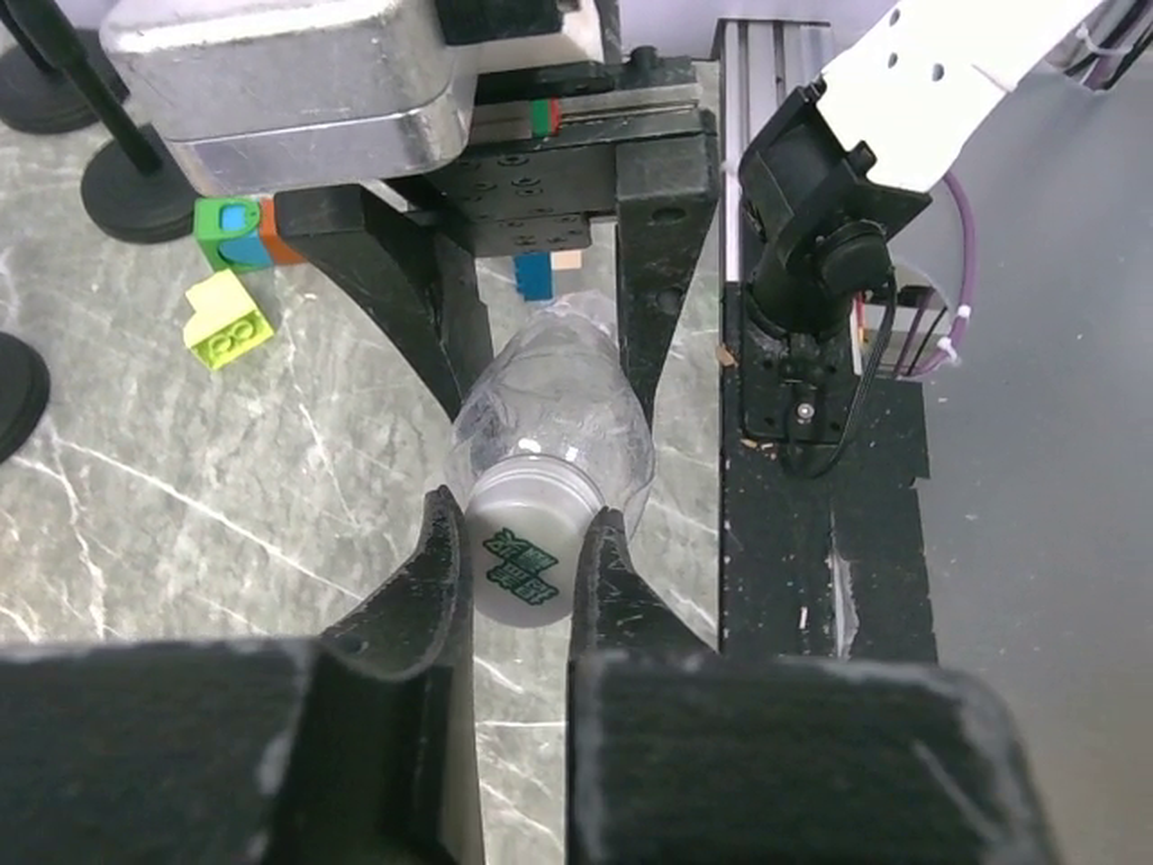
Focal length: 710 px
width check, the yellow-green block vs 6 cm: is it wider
no

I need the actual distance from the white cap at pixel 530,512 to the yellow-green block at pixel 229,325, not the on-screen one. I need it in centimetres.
It's about 38.4 cm.

